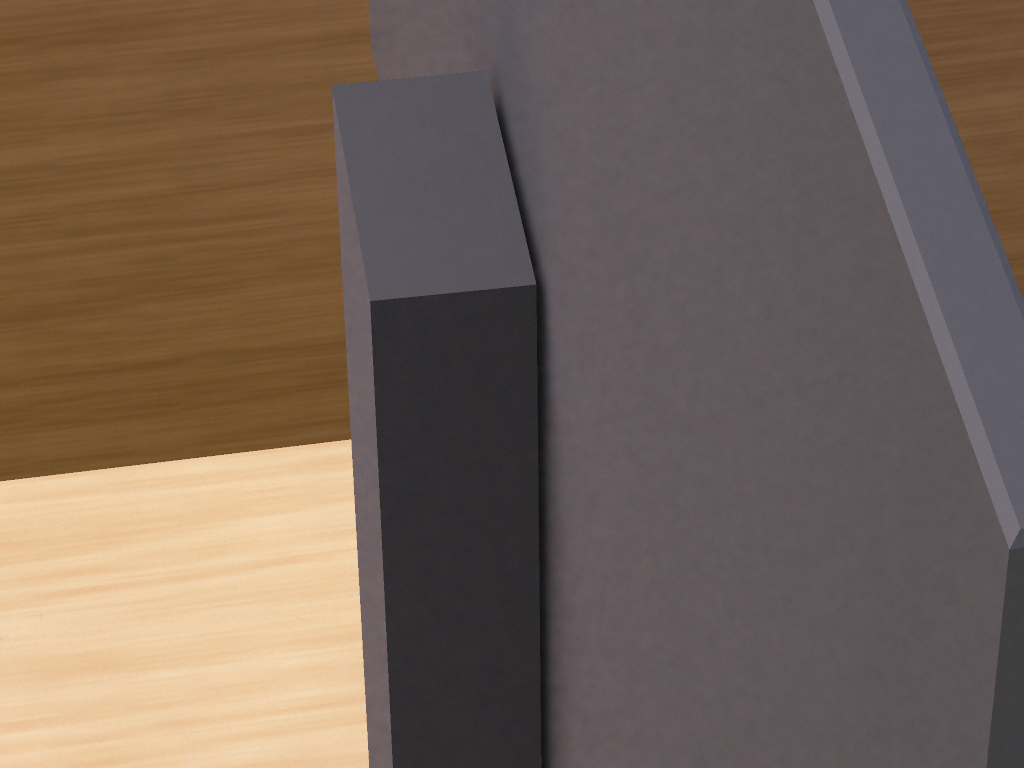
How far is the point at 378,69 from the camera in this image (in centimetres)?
84.9

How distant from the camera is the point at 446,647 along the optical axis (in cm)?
59.2

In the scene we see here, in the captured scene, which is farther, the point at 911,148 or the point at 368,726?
the point at 368,726

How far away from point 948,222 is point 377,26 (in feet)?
1.821

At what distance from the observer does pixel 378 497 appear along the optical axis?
1.877 feet

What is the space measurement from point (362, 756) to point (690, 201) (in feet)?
1.557

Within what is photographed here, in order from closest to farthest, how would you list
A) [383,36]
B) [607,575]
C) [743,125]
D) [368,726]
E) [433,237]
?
[743,125], [607,575], [433,237], [368,726], [383,36]

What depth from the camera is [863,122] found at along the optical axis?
0.993 ft

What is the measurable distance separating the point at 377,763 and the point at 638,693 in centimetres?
17.8

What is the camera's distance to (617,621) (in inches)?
19.72

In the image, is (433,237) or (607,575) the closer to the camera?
(607,575)

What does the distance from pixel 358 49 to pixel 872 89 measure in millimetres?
766

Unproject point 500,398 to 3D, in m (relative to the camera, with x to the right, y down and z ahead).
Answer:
(-0.002, 0.002, 0.559)

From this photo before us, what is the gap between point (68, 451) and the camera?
1.145m

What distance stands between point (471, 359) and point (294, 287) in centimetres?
56.8

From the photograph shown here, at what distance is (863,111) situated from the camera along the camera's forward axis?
0.303 metres

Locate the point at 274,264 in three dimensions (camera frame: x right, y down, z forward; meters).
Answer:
(-0.072, -0.036, 1.110)

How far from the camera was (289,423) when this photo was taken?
1.153 m

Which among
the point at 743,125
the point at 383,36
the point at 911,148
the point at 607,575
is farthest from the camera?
the point at 383,36

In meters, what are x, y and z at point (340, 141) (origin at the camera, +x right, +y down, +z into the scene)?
(-0.027, -0.038, 0.576)

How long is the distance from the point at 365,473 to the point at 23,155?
1.605ft

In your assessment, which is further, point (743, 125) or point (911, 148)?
point (743, 125)

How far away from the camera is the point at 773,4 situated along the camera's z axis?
0.336 meters
